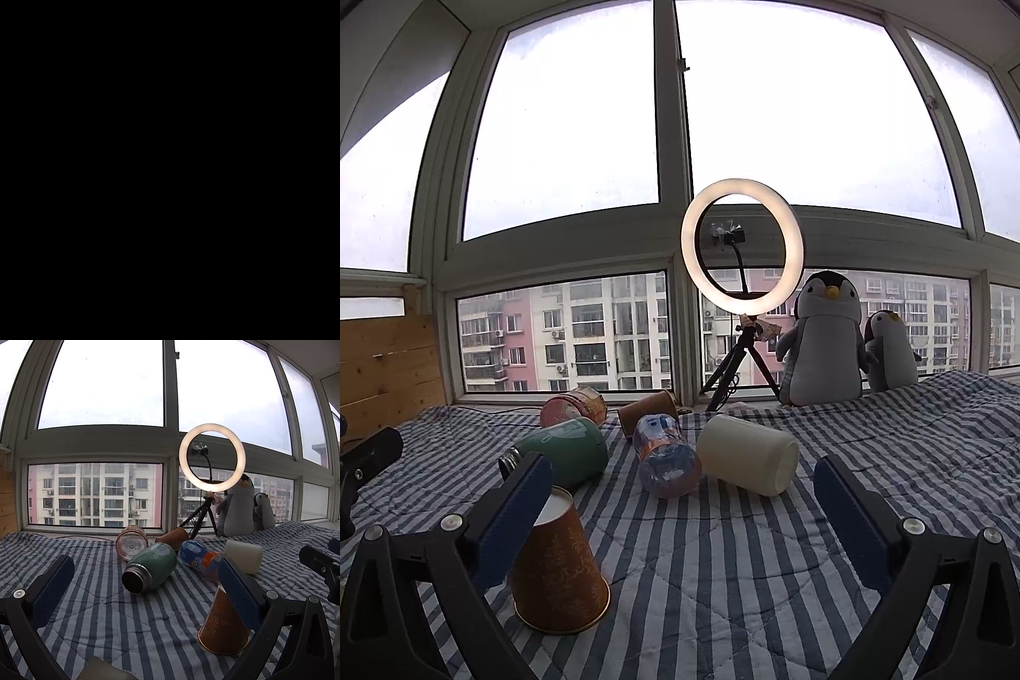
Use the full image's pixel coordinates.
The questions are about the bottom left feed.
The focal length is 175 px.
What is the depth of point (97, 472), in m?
0.737
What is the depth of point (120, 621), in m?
0.211
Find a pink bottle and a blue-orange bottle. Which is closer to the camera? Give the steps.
Pink bottle: pixel (131, 542), depth ~ 43.9 cm
Blue-orange bottle: pixel (199, 559), depth ~ 35.2 cm
Comparison: 35.2 < 43.9
Closer to the camera: blue-orange bottle
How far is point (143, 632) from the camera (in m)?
0.191
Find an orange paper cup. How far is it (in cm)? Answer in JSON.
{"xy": [223, 626], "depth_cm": 14.3}
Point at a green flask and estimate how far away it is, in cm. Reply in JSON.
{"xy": [150, 571], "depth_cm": 28.6}
